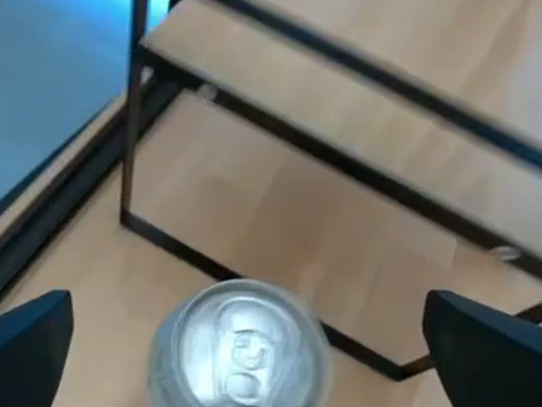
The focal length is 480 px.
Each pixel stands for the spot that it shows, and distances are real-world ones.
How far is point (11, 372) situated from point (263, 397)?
0.322ft

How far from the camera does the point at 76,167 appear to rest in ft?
0.994

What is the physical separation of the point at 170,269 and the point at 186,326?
0.144 meters

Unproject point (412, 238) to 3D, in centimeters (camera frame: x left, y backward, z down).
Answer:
(-10.2, -37.3, 2.6)

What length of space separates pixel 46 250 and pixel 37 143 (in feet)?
3.688

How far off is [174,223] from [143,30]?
0.502 ft

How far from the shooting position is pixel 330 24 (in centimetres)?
23.3

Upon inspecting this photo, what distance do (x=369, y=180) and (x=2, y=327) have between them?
0.146m

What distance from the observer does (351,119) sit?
0.201m

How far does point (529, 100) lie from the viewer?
9.60 inches

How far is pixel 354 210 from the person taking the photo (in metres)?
0.371

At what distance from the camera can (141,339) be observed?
0.269 meters

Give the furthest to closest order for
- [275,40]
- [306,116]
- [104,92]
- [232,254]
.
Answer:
[104,92]
[232,254]
[275,40]
[306,116]

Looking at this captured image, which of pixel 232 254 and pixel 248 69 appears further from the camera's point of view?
pixel 232 254

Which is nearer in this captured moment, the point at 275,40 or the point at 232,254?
the point at 275,40

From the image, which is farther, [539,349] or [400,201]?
[400,201]

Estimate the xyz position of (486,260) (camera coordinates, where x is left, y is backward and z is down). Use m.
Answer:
(-0.158, -0.382, 0.043)

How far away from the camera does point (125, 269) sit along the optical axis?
0.948 feet

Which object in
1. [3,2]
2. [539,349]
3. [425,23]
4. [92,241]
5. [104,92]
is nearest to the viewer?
[539,349]

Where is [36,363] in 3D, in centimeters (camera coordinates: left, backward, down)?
(4.3, -8.2, 3.0)

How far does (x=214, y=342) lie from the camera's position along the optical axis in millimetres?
159

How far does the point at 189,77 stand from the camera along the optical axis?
0.192 m
